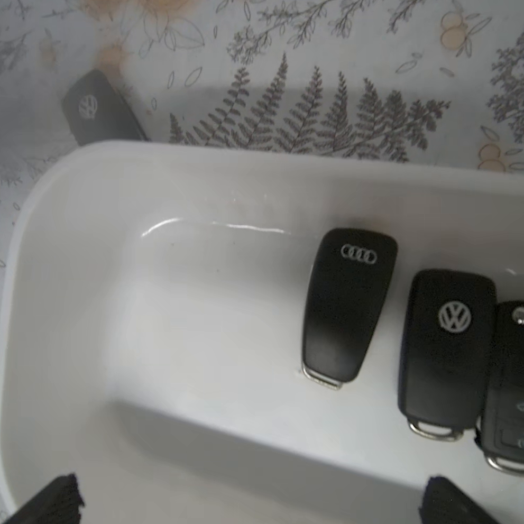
[request] What's the span of the car key at [450, 308] along its longest direction? Give it in inches.
[reply] 2.8
[request] What distance is the car key at [450, 308] from the camera at? Give it in inches.
[reply] 5.8
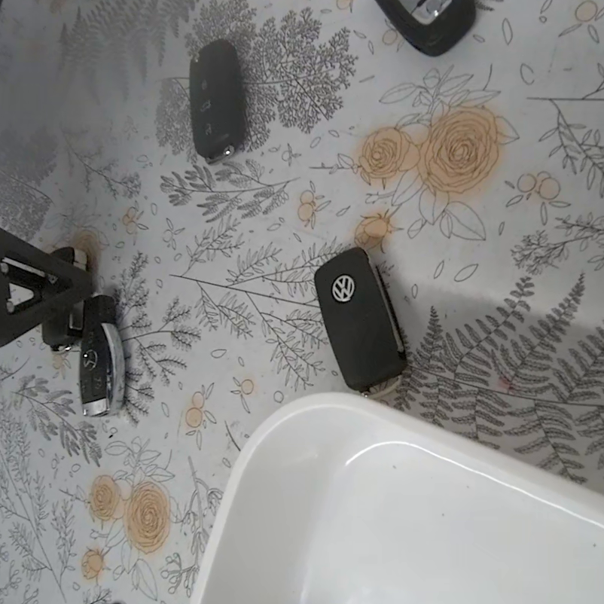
[request] What's the span of the plain black key fob at [359, 318] along its longest direction? Give it in inches.
[reply] 2.5
[request] What distance is the plain black key fob at [359, 318] from the camera at? Give it in inches.
[reply] 9.5
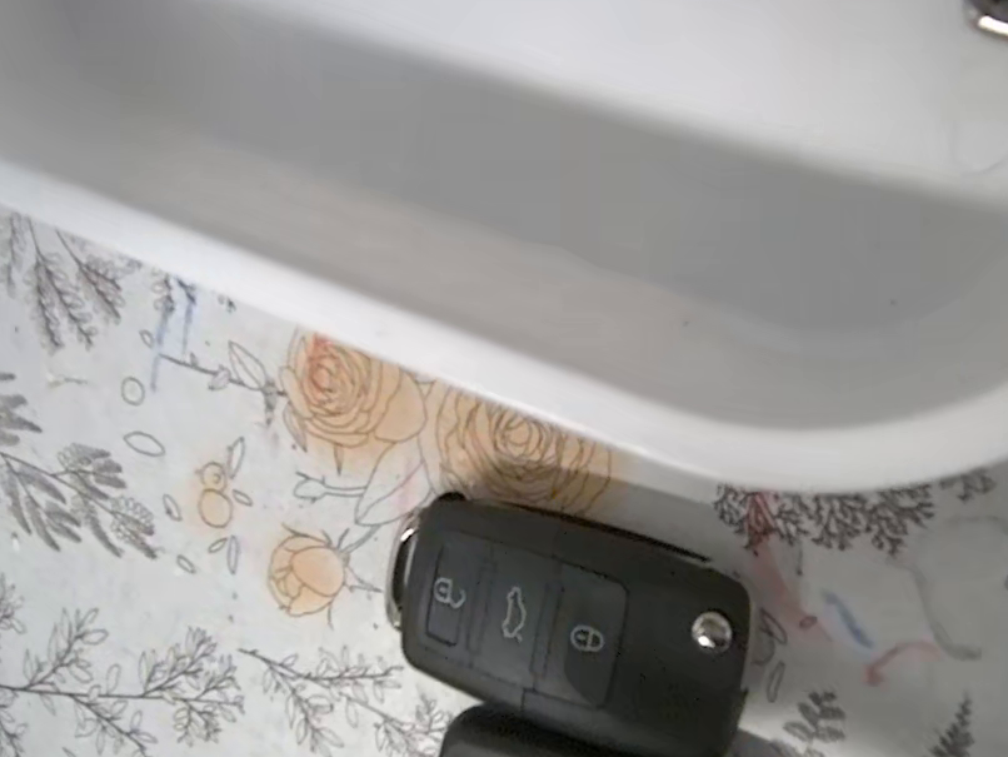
[request] What distance is the car key at [585, 624] from the camera at? Give it in inches.
[reply] 5.6
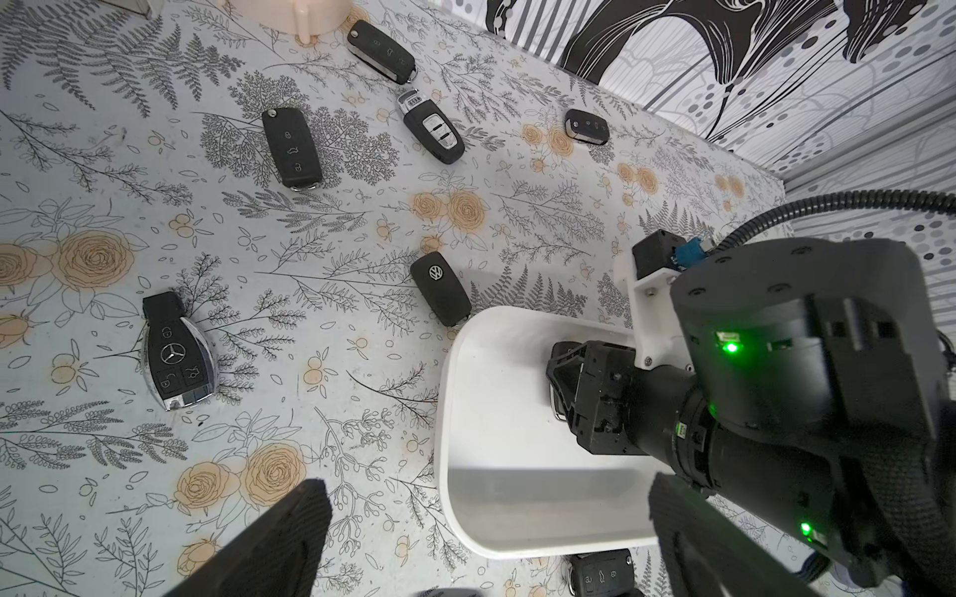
[request] What distance is the badged fob at [436, 280] from the camera at? Give it in inches.
[reply] 11.9
